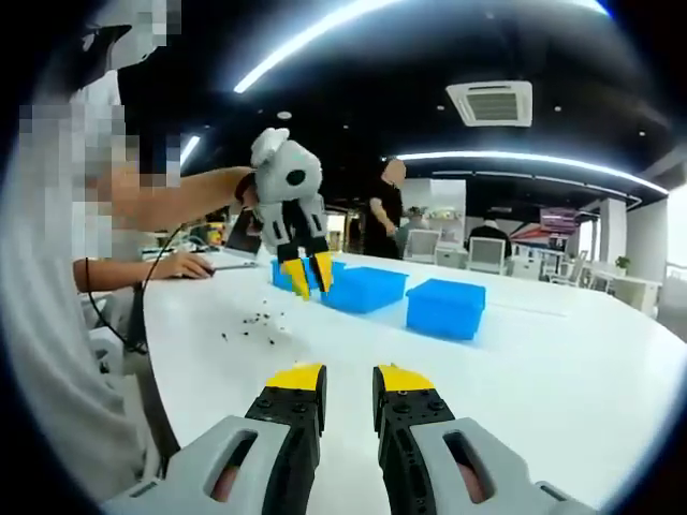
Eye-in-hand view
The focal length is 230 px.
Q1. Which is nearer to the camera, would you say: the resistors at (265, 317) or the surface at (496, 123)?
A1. The resistors at (265, 317) is the nearer one.

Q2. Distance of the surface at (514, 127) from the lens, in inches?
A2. 79.3 inches.

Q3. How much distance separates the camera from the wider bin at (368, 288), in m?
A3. Estimated at 0.376 meters.

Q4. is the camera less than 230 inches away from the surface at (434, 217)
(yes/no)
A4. Yes.

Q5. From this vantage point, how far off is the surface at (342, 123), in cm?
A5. Maybe 302.5 centimeters.

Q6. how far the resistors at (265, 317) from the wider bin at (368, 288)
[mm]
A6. Straight line: 174 millimeters.

